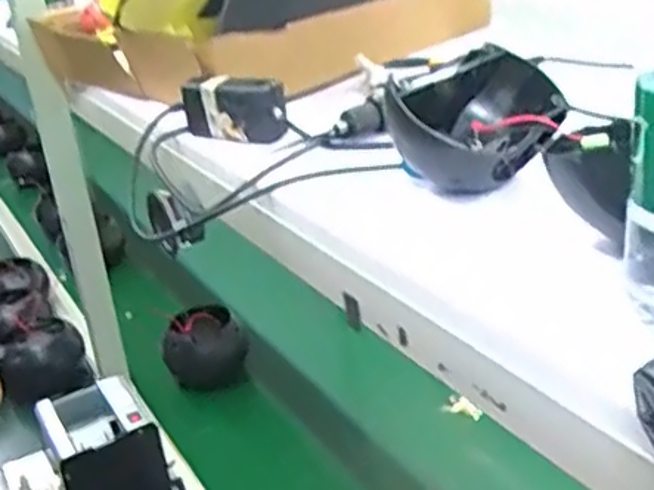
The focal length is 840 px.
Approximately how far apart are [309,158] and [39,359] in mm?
781

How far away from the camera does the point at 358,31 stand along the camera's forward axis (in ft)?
2.643

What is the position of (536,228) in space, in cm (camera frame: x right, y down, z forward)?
(18.2, -1.5, 74.1)

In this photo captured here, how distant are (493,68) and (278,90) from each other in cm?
19.2

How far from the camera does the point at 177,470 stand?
1.019 meters

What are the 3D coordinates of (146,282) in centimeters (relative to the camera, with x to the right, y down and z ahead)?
(-35.9, 7.5, 166.4)

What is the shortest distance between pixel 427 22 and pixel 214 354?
608 millimetres

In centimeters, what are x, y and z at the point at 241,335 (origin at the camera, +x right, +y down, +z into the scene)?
(-12.8, 13.5, 125.6)

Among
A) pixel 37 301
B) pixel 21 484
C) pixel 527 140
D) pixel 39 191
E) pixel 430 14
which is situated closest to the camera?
pixel 527 140

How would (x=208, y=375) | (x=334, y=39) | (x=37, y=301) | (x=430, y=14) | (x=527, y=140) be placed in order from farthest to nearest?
(x=37, y=301), (x=208, y=375), (x=430, y=14), (x=334, y=39), (x=527, y=140)

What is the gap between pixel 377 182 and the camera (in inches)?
26.89

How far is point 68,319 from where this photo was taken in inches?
52.16

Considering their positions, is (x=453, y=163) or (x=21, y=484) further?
(x=21, y=484)

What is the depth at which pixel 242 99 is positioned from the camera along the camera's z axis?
690mm

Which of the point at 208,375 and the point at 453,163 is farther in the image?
the point at 208,375

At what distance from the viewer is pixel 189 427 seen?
1.309 meters

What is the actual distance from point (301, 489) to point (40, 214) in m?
1.065

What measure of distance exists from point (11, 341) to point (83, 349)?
4.46 inches

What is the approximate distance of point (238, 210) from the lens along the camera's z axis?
24.69 inches

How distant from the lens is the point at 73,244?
1.335m

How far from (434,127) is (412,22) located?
29.0 centimetres

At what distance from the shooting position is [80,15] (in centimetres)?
103.9

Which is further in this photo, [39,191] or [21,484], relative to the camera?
[39,191]
